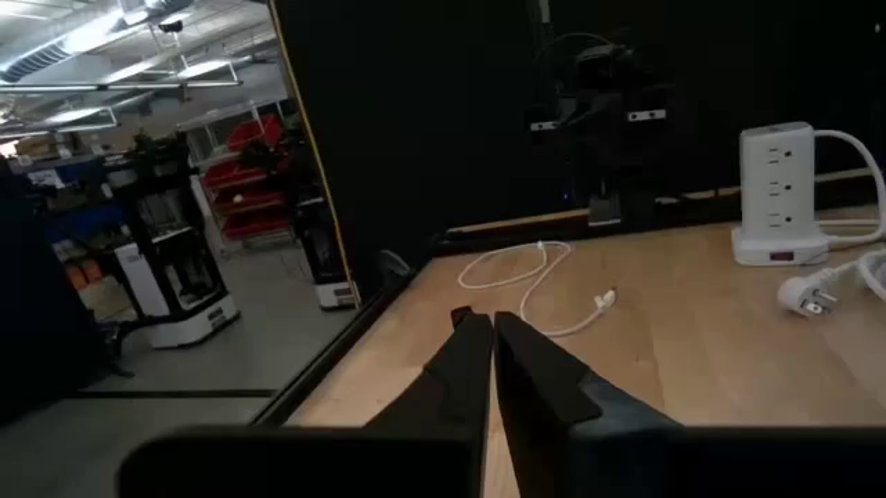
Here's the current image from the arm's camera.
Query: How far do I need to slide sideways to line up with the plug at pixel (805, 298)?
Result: right 12.2 inches
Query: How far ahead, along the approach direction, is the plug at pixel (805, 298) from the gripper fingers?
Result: 10.4 inches
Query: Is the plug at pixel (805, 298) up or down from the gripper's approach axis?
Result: down
